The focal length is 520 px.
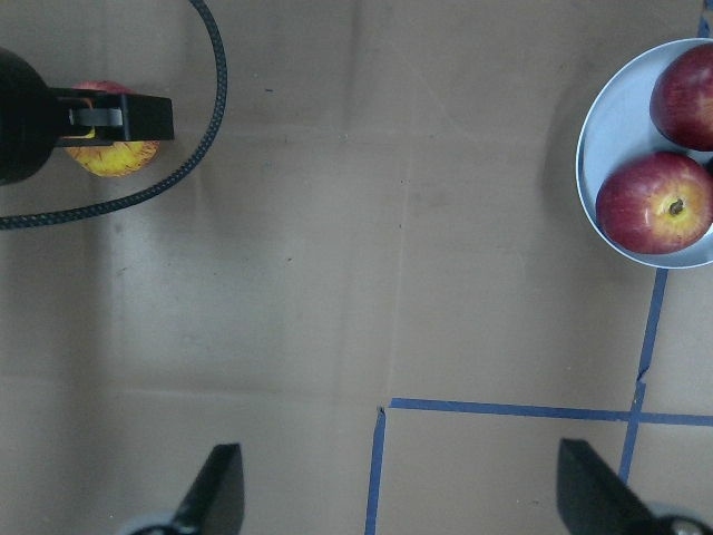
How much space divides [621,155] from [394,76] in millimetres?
199

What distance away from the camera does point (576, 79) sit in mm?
425

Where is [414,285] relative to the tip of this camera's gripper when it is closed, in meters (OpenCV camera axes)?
(0.038, -0.043, 0.297)

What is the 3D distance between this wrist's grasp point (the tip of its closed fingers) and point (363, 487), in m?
0.369

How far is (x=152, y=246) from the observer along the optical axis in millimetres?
449

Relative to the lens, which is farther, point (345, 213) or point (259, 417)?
point (259, 417)

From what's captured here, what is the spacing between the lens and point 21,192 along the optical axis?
439 millimetres

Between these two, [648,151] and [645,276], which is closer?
[648,151]

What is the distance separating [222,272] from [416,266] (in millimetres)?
170

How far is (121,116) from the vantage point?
29.5 centimetres

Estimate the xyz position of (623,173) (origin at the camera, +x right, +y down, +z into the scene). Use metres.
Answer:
(0.206, -0.074, 0.400)

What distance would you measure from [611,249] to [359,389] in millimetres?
256

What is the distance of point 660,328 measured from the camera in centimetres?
46.7

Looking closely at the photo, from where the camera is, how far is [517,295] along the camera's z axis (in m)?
0.460

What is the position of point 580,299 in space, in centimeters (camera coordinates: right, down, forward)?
(19.9, 2.7, 46.1)

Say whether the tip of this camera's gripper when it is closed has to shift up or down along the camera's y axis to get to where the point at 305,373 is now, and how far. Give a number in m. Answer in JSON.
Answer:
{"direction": "down", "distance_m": 0.038}

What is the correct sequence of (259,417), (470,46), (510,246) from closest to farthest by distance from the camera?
(470,46) → (510,246) → (259,417)

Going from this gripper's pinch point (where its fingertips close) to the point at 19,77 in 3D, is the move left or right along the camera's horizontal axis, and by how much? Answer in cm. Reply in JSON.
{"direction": "left", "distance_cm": 17.3}

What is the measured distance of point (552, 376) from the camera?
0.475 m

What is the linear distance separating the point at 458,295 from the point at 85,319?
33.4cm

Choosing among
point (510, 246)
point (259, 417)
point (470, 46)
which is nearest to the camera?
point (470, 46)

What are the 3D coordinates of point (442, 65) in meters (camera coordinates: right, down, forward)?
(0.069, -0.167, 0.422)

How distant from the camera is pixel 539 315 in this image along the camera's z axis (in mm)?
464

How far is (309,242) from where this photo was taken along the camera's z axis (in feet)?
1.476

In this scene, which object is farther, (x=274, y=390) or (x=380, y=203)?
(x=274, y=390)

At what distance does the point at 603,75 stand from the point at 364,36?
7.82 inches

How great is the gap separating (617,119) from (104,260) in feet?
1.482
